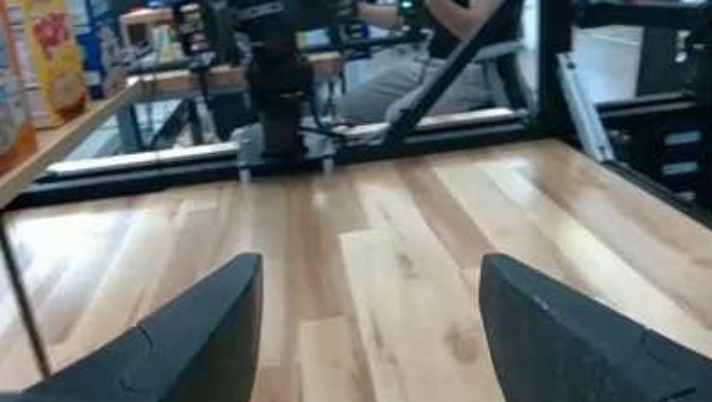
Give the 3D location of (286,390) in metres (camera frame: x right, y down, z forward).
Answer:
(-0.045, 0.119, 0.369)

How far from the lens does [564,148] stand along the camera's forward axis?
75.0cm

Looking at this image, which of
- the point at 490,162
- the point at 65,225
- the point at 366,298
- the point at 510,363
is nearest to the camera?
the point at 510,363

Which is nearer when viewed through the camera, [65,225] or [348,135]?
[65,225]

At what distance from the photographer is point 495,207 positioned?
23.69 inches

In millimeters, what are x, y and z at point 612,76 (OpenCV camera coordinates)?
(1682, -823, 3868)

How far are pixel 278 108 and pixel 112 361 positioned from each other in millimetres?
685

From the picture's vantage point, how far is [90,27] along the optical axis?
550mm

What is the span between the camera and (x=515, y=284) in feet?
0.302

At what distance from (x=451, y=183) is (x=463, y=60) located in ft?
0.560

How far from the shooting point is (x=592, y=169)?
2.209ft

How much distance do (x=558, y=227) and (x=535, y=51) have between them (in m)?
0.306

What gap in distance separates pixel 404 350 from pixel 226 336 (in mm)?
333

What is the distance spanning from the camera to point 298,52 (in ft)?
2.217

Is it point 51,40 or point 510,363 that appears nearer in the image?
point 510,363

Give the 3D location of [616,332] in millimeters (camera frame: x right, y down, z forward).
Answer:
(33, 17, 75)

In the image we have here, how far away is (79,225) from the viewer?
2.149 feet

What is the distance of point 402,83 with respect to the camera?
223.4 cm

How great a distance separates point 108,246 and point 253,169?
0.213 metres

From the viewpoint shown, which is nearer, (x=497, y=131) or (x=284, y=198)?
(x=284, y=198)

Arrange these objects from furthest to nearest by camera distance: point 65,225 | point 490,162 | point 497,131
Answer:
point 497,131, point 490,162, point 65,225

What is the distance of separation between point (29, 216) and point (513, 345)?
74.7cm

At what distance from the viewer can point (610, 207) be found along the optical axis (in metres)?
0.577
